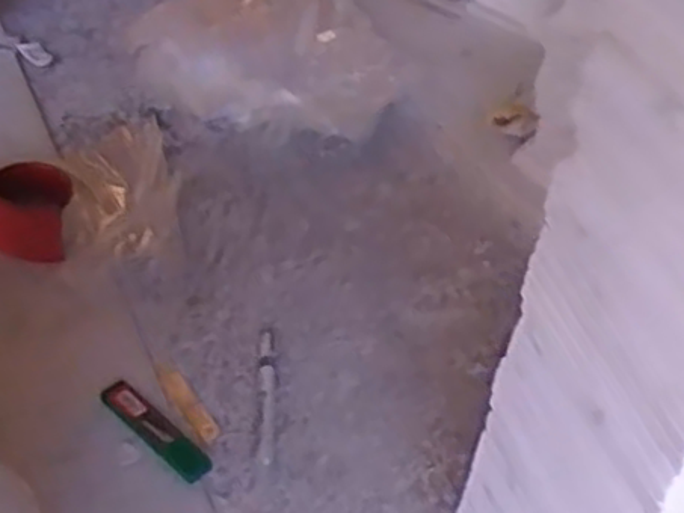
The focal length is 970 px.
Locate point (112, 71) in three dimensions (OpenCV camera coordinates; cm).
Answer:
(-29.1, -23.5, 121.9)

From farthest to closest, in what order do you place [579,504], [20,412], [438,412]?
[438,412] > [20,412] > [579,504]

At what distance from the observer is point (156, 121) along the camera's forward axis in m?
1.12

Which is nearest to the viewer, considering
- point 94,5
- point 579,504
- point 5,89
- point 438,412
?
point 579,504

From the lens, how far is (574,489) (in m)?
0.53

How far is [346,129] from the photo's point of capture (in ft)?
3.73

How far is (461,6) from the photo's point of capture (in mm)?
1422

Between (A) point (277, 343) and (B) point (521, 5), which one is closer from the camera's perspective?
(A) point (277, 343)

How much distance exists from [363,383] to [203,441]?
0.15 m

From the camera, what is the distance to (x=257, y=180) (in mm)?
1026

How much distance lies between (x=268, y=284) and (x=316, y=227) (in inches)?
3.64

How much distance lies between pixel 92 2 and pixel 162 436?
0.80 m

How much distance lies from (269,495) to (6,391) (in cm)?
22.3

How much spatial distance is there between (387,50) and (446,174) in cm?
19.1

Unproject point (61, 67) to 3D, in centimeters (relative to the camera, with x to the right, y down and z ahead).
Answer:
(-35.7, -24.1, 121.7)

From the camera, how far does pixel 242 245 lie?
3.270 ft

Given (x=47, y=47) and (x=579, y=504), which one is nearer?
(x=579, y=504)

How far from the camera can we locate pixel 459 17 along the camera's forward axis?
4.632 ft

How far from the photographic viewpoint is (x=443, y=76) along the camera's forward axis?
48.18 inches

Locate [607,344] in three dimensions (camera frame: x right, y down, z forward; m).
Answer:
(0.127, 0.042, 0.470)

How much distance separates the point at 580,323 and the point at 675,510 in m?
0.10

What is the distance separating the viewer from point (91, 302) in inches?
34.93

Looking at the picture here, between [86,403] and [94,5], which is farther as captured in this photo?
[94,5]
